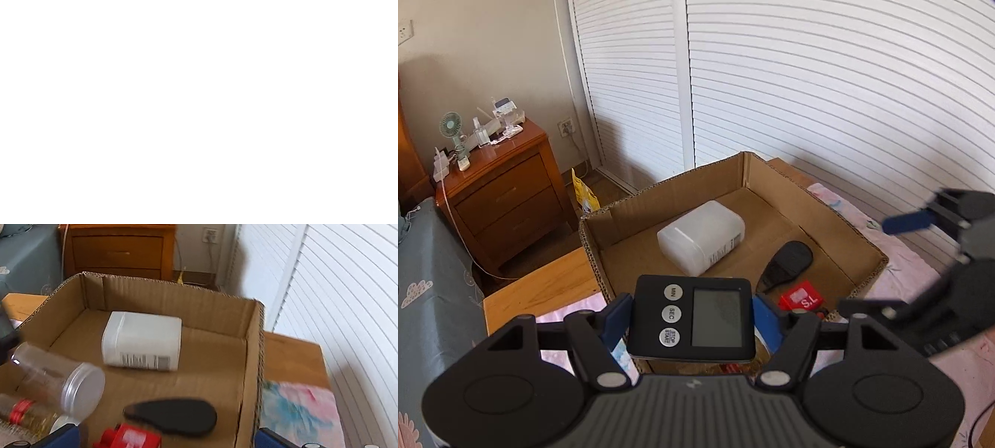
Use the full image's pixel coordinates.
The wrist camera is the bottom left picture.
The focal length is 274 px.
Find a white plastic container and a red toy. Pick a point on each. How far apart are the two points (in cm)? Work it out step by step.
White plastic container: at (141, 343), depth ~ 28.4 cm
Red toy: at (128, 443), depth ~ 21.2 cm
Offset in the image plane ~ 8.6 cm
Depth offset = 28.4 - 21.2 = 7.2 cm
Straight-line distance = sqrt(offset in the image plane**2 + depth offset**2) = sqrt(8.6**2 + 7.2**2) = 11.2 cm
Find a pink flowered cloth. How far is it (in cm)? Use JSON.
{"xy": [298, 411], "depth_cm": 28.9}
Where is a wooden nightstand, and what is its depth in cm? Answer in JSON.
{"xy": [119, 242], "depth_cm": 99.9}
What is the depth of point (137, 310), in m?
0.373
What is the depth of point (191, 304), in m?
0.346
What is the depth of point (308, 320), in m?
0.565
